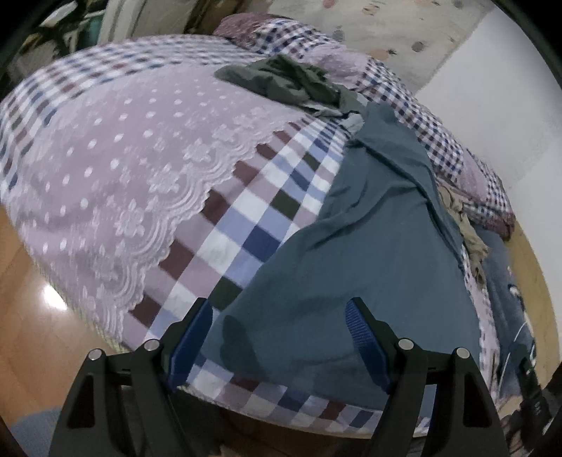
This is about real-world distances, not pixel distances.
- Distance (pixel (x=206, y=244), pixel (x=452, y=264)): 504 millimetres
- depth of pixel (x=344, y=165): 274 millimetres
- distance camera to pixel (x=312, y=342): 146 millimetres
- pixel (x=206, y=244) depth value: 144 millimetres
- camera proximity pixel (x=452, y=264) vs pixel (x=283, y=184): pixel (x=283, y=184)
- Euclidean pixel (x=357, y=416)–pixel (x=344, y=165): 310 millimetres
